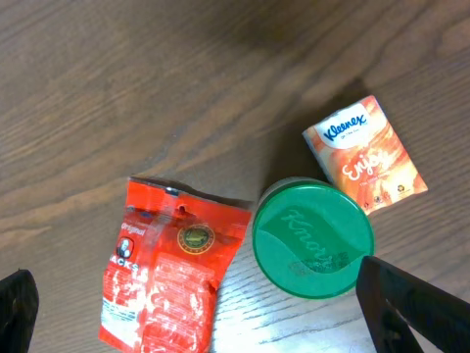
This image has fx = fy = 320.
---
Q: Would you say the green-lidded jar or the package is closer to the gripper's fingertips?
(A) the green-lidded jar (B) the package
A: A
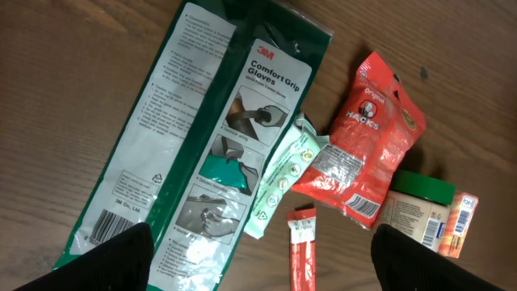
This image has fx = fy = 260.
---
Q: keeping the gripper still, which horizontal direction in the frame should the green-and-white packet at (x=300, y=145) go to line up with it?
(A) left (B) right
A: A
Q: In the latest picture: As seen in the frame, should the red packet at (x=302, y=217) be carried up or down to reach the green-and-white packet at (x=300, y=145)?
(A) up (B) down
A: A
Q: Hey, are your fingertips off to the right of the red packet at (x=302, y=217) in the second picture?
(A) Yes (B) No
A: B
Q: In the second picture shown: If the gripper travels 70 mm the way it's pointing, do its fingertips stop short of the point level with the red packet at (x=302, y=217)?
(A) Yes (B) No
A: A
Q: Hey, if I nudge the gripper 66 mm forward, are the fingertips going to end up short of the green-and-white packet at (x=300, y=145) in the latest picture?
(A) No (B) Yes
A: B
